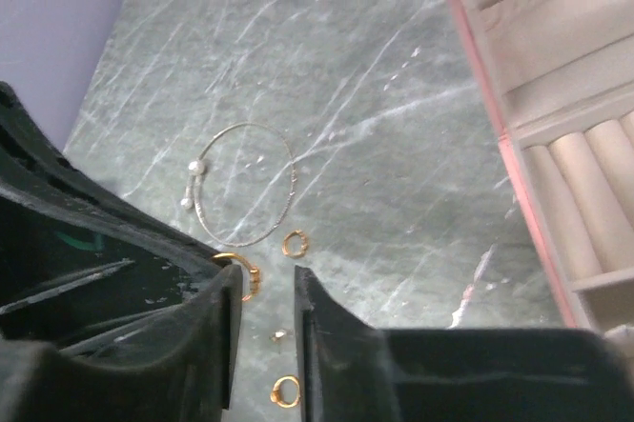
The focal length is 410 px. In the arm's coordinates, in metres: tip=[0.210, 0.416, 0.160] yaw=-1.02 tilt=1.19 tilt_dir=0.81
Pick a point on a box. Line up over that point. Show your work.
Box: at (575, 61)
Spot straight below the gripper: (402, 300)
Error right in the picture ≈ 0.106 m
Error up in the picture ≈ 0.088 m
Picture right, in the arm's axes = (cos(yaw), sin(yaw)) = (cos(-1.02), sin(-1.02)) = (0.523, -0.852)
Picture up, in the arm's axes = (-sin(yaw), cos(yaw)) = (0.852, 0.523)
Move = error right · picture right + error up · picture up = 0.106 · (0.523, -0.852) + 0.088 · (0.852, 0.523) = (0.130, -0.044) m
New position = tip + move = (0.210, 0.416) + (0.130, -0.044) = (0.340, 0.372) m
Distance to move = √(0.130² + (-0.044)²) = 0.137 m
Lined up before the move (within 0.02 m)? 0.137 ≥ 0.02, so no
